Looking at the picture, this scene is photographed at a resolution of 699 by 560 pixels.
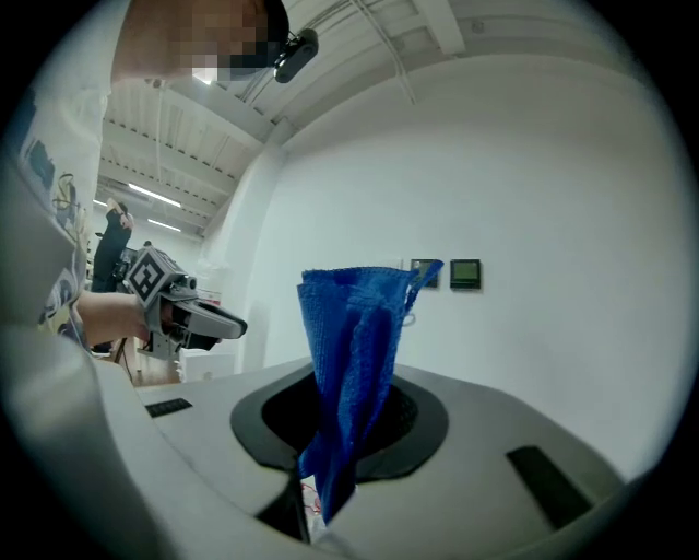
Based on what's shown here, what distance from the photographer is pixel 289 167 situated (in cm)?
133.4

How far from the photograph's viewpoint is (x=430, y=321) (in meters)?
0.444

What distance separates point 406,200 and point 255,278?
113.6 centimetres

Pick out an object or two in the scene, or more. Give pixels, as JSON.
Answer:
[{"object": "cloth", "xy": [355, 339]}]

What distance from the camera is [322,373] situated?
71mm

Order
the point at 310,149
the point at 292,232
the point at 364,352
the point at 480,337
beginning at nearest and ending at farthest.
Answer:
the point at 364,352 → the point at 480,337 → the point at 292,232 → the point at 310,149

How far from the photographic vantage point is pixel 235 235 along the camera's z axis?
112.2 cm

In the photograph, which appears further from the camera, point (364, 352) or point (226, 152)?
point (226, 152)

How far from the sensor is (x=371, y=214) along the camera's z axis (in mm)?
660

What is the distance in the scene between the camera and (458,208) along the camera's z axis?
1.529 ft

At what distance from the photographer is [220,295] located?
1071 mm

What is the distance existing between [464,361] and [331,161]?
1227 mm

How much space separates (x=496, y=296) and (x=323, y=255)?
0.674 m

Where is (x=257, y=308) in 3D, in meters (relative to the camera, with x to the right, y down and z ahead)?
(-0.637, 0.215, 1.036)

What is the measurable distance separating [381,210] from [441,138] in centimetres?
44.9

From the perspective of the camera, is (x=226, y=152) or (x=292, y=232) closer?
(x=292, y=232)

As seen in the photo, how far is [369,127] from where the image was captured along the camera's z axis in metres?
0.833

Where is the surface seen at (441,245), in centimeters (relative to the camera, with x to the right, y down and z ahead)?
(28.8, -10.1, 47.6)
